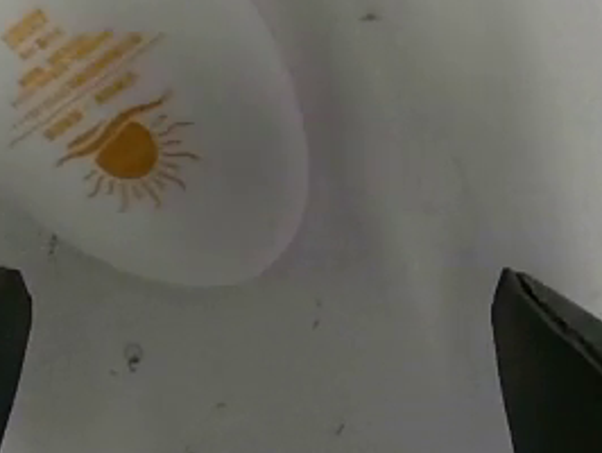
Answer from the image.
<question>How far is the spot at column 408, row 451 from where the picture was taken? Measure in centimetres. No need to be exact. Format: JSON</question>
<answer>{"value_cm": 21}</answer>
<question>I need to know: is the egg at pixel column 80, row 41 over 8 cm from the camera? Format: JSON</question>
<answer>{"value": true}</answer>
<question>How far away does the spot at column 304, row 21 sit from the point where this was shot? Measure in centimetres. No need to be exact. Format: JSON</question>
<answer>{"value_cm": 17}</answer>
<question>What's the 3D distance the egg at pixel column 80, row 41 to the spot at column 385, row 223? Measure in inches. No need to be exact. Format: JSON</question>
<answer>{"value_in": 3}</answer>
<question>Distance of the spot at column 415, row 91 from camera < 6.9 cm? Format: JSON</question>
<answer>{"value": false}</answer>
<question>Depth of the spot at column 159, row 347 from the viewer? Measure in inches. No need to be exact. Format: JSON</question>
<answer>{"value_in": 8}</answer>
